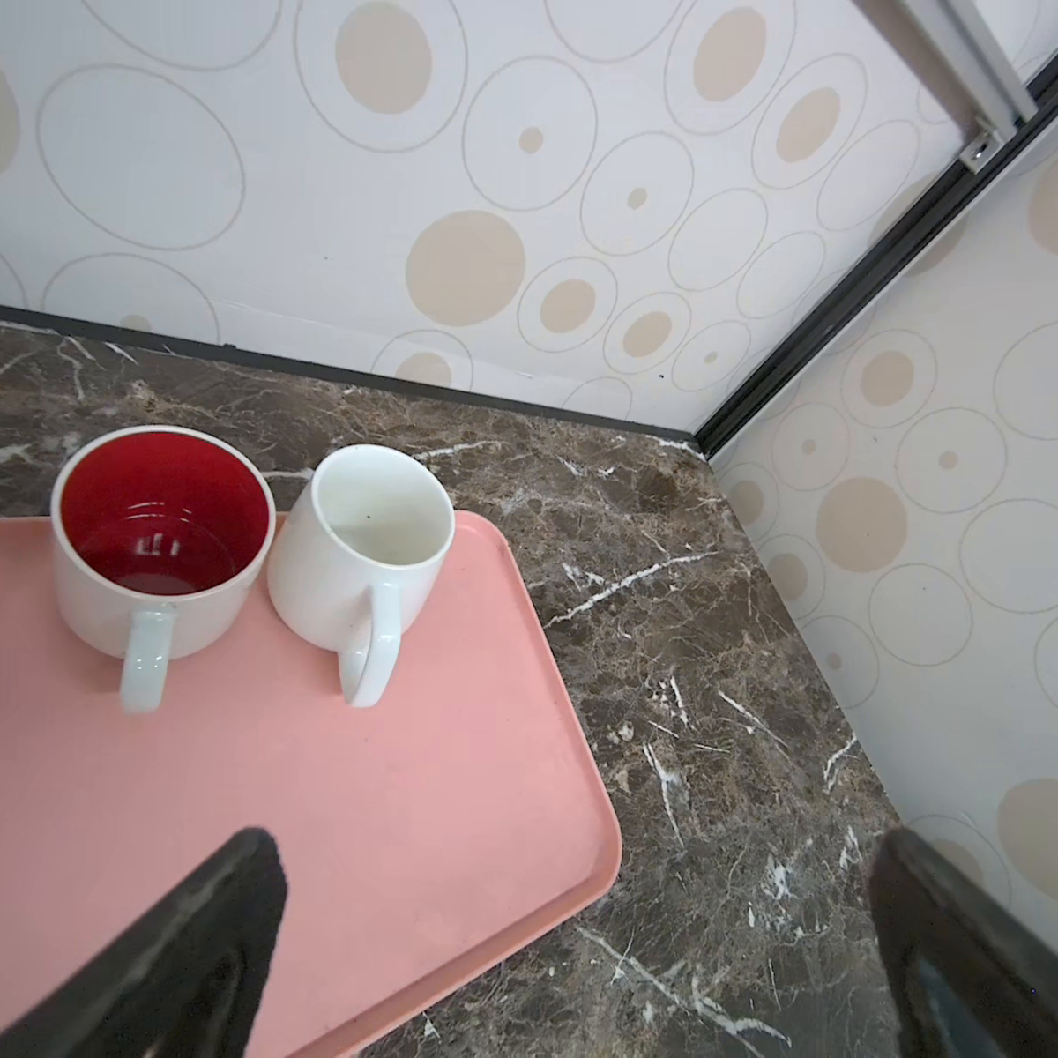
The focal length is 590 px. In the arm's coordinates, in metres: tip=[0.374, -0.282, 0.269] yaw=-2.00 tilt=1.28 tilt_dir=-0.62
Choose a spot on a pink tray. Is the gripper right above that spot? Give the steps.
Pink tray: pixel (103, 826)
Going straight down, the gripper lands at: (243, 1041)
Offset right in the image ≈ -0.081 m
Offset up in the image ≈ 0.065 m
Image right, in the arm's axes = (cos(yaw), sin(yaw)) = (cos(-2.00), sin(-2.00)) = (-0.416, -0.909)
Image up, in the arm's axes = (-sin(yaw), cos(yaw)) = (0.909, -0.416)
Move = offset right × image right + offset up × image up = -0.081 × (-0.416, -0.909) + 0.065 × (0.909, -0.416) = (0.093, 0.047) m
Goal = tip + move = (0.374, -0.282) + (0.093, 0.047) = (0.467, -0.235) m
Distance to move = √(0.093² + 0.047²) = 0.104 m
Lined up (within 0.02 m)? 0.104 ≥ 0.02, so no
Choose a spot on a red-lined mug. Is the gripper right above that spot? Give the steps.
Red-lined mug: pixel (160, 540)
Going straight down, the gripper lands at: (243, 1041)
Offset right in the image ≈ -0.113 m
Offset up in the image ≈ 0.187 m
Image right, in the arm's axes = (cos(yaw), sin(yaw)) = (cos(-2.00), sin(-2.00)) = (-0.416, -0.909)
Image up, in the arm's axes = (-sin(yaw), cos(yaw)) = (0.909, -0.416)
Move = offset right × image right + offset up × image up = -0.113 × (-0.416, -0.909) + 0.187 × (0.909, -0.416) = (0.217, 0.025) m
Goal = tip + move = (0.374, -0.282) + (0.217, 0.025) = (0.591, -0.257) m
Distance to move = √(0.217² + 0.025²) = 0.218 m
Lined up (within 0.02 m)? 0.218 ≥ 0.02, so no
